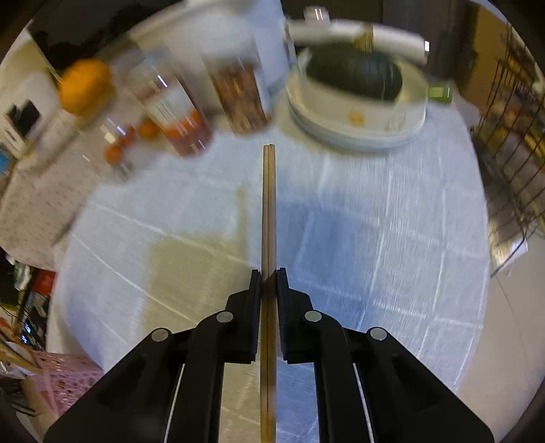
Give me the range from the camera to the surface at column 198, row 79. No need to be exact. 7 in.
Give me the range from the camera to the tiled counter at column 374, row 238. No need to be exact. 7 in.
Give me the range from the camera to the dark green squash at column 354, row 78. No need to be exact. 5 in.
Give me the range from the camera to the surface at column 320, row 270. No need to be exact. 7 in.
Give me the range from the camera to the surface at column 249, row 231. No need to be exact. 8 in.
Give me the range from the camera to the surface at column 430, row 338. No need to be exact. 5 in.
